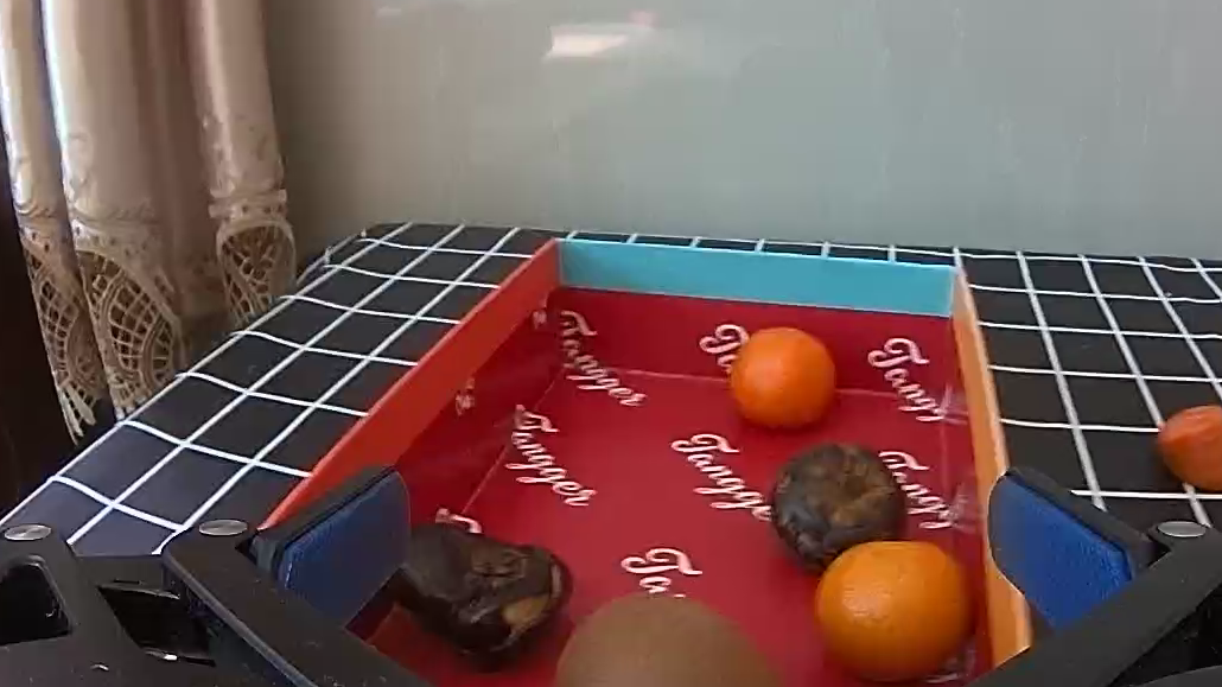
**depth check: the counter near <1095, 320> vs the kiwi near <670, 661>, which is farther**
Between the counter near <1095, 320> and the kiwi near <670, 661>, the greater distance from the camera belongs to the counter.

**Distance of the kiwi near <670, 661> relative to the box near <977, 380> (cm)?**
The estimated distance from the kiwi near <670, 661> to the box near <977, 380> is 13.1 centimetres.

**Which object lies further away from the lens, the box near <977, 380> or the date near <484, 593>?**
In terms of distance to the camera, between the box near <977, 380> and the date near <484, 593> the larger belongs to the box.

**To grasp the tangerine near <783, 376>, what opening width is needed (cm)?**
To grasp the tangerine near <783, 376>, the gripper must open about 3.9 centimetres.

